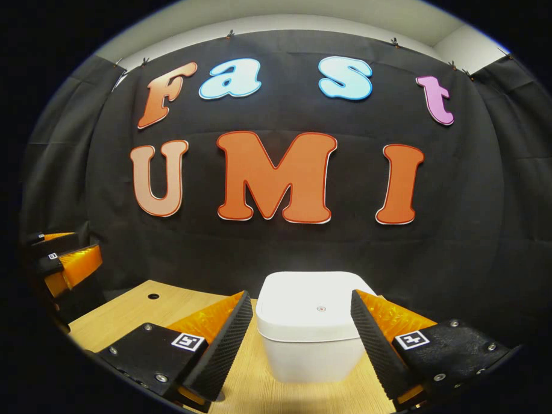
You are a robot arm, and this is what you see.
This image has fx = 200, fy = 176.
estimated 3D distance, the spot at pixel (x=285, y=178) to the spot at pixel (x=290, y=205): 93 mm
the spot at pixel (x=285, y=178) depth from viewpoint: 549 mm
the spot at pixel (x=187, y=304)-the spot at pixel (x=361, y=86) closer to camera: The spot at pixel (x=361, y=86)
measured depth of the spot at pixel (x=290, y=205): 566 mm
